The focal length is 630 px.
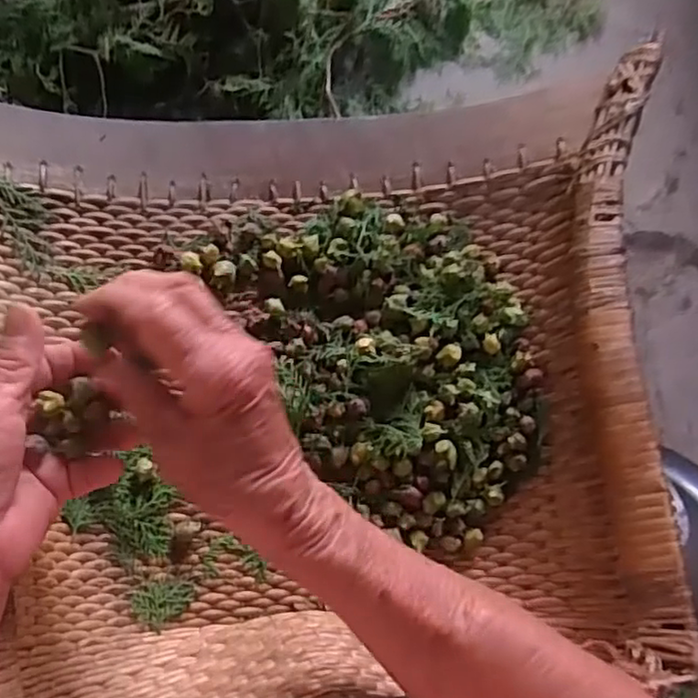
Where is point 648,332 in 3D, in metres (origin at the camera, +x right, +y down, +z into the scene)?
(0.390, -0.005, 0.999)

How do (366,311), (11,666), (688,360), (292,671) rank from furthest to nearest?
(688,360), (366,311), (292,671), (11,666)

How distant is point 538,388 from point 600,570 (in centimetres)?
12.5

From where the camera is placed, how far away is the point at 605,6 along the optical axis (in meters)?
1.146

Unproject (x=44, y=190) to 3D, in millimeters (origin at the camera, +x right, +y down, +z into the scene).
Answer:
(-210, -107, 425)

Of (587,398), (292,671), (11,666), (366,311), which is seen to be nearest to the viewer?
(11,666)

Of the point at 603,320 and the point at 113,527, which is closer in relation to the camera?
the point at 113,527

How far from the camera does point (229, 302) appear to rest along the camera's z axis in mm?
470

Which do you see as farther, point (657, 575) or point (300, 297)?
point (300, 297)

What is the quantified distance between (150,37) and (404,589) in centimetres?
71.6

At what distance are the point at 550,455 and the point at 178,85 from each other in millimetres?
614

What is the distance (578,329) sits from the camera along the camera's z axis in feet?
1.489

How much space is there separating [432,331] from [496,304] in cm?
4.9

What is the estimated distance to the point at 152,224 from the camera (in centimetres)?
46.3

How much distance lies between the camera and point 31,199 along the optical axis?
0.417 m

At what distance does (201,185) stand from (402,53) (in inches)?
22.81

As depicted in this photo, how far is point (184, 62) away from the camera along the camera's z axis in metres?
0.792

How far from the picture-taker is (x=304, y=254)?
48.1cm

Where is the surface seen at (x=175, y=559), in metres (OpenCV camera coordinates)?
(-0.119, 0.146, 0.406)

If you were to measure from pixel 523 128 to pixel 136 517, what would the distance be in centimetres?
39.2

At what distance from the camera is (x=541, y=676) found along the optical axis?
27.0cm

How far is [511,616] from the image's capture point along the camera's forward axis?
0.958 feet

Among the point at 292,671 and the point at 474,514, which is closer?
the point at 292,671
